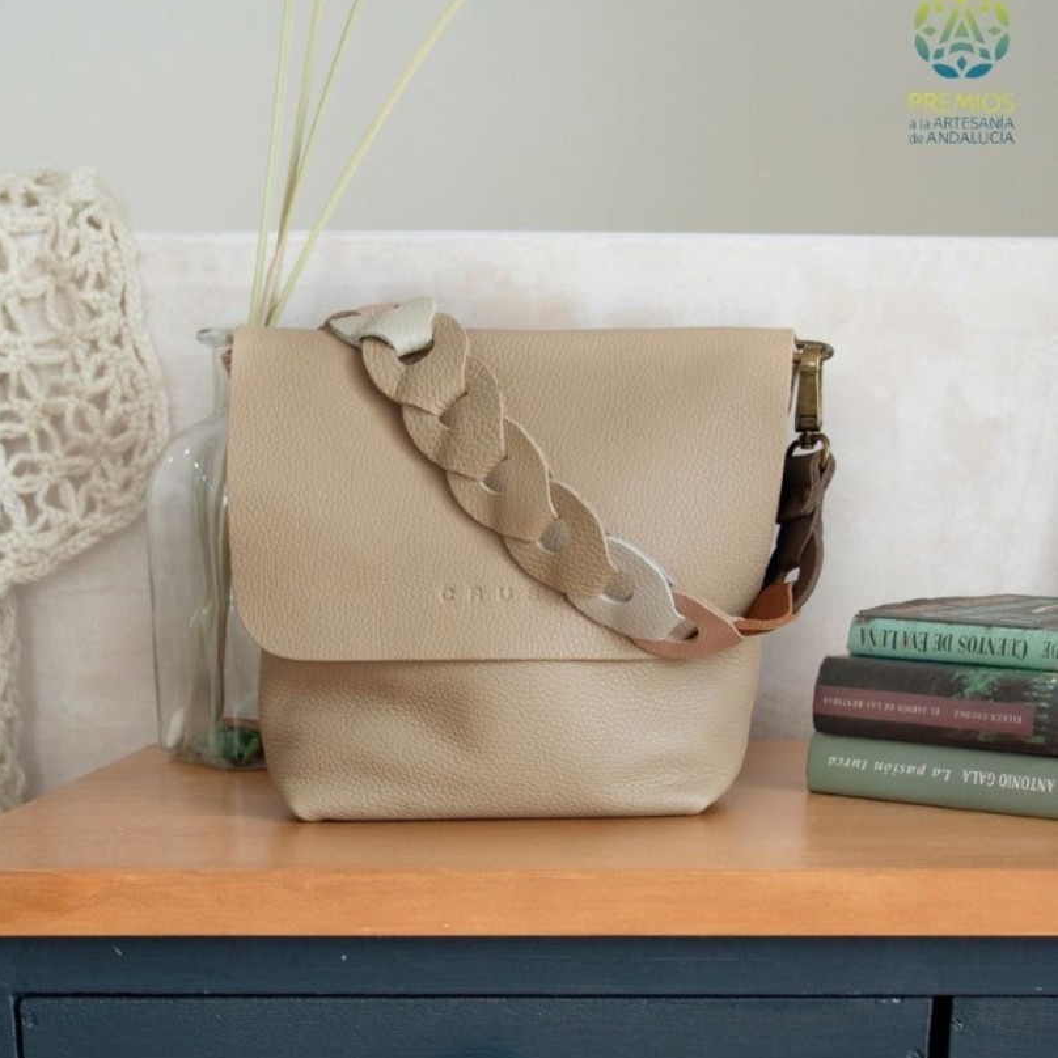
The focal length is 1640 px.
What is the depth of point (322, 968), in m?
0.652
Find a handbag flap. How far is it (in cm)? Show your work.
Position in the image: (448, 571)
Edges: (232, 532), (786, 441)
Size in pixels = sqrt((786 - 232)**2 + (532 - 441)**2) = 561 px
True size ~ 24.5 cm
Distance = focal length * true size / size in pixels = 1640 * 24.5 / 561 = 71.6 cm
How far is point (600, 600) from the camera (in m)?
0.699
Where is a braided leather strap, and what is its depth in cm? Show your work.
Position in the image: (530, 490)
Edges: (342, 313), (715, 651)
Size in pixels = sqrt((715 - 342)**2 + (651 - 313)**2) = 503 px
True size ~ 21.5 cm
Distance = focal length * true size / size in pixels = 1640 * 21.5 / 503 = 70.1 cm
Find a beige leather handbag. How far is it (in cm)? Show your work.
Position in the image: (516, 557)
Edges: (238, 593), (815, 515)
Size in pixels = sqrt((815 - 238)**2 + (593 - 515)**2) = 582 px
True size ~ 25.2 cm
Distance = focal length * true size / size in pixels = 1640 * 25.2 / 582 = 71.0 cm
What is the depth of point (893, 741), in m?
0.743
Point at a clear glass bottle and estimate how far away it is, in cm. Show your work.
Position in the image: (198, 593)
Edges: (202, 330), (206, 762)
Size in pixels = sqrt((206 - 202)**2 + (762 - 330)**2) = 432 px
True size ~ 22.0 cm
Distance = focal length * true size / size in pixels = 1640 * 22.0 / 432 = 83.5 cm
